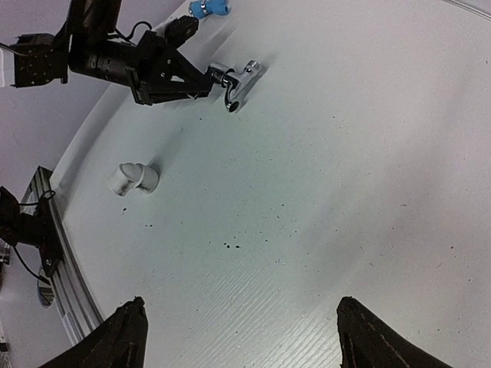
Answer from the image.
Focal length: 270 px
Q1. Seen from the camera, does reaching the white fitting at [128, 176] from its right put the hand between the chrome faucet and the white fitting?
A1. yes

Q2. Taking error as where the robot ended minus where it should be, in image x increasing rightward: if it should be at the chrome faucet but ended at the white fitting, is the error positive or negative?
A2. negative

